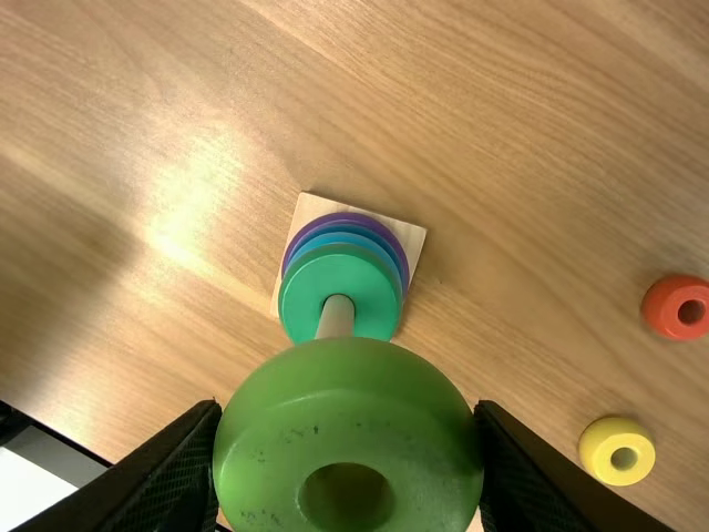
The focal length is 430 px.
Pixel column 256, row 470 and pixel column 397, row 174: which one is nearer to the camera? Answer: pixel column 256, row 470
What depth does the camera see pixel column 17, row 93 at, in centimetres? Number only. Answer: 27.8
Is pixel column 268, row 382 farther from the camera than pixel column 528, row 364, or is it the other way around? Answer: pixel column 528, row 364
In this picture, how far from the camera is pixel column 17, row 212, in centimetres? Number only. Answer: 29.5
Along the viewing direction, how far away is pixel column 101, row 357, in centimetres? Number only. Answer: 31.8
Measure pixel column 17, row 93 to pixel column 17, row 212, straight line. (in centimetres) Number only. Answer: 7.9
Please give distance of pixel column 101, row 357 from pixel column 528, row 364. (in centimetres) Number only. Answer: 31.4
